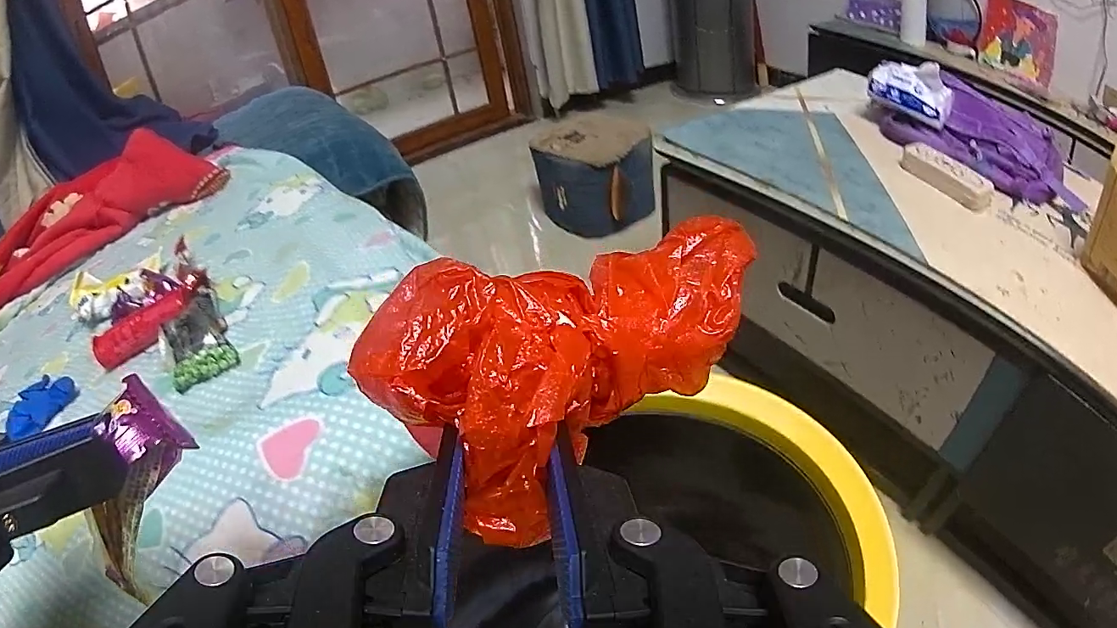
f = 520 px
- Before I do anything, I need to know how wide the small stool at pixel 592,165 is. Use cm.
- About 30.7 cm, judging by the image.
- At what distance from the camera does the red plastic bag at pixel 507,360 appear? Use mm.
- I'd say 108 mm.
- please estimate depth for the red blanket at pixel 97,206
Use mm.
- Roughly 555 mm.
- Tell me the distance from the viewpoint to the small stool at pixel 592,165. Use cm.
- The small stool at pixel 592,165 sits about 123.0 cm away.
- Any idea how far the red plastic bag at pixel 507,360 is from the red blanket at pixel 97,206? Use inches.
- Somewhere around 29.2 in.
